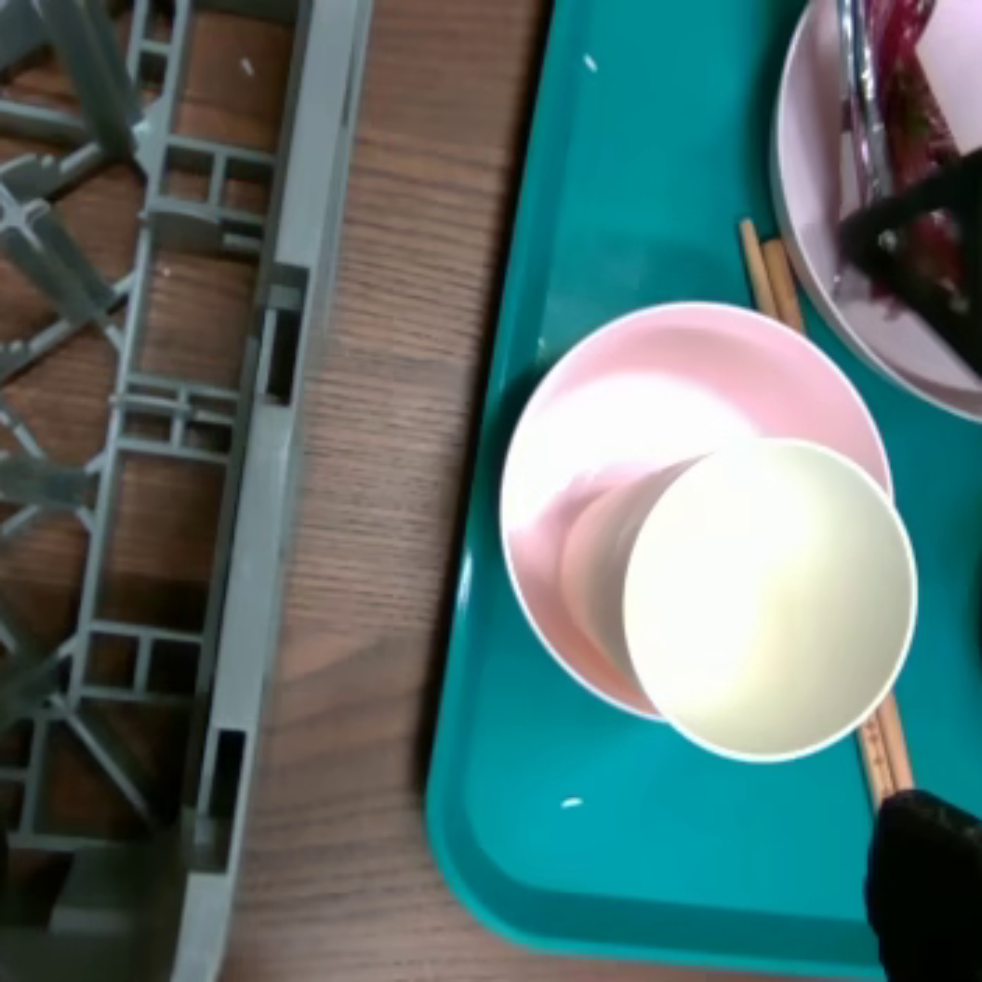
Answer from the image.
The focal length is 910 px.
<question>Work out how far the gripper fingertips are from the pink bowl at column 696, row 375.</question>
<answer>Straight-line range from the fingertips to the pink bowl at column 696, row 375: 21.0 cm.</answer>
